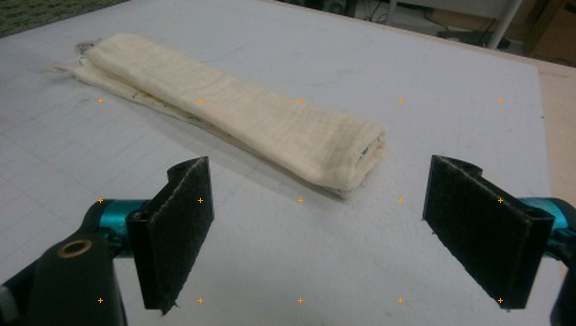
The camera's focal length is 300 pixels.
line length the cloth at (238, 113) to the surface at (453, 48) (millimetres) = 323
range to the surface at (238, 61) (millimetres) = 339
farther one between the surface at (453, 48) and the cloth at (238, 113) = surface at (453, 48)
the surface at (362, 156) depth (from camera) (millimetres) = 195
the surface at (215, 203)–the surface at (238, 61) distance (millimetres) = 202
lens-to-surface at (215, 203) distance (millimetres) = 197
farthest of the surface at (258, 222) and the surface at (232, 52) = surface at (232, 52)
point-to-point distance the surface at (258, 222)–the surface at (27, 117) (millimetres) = 229
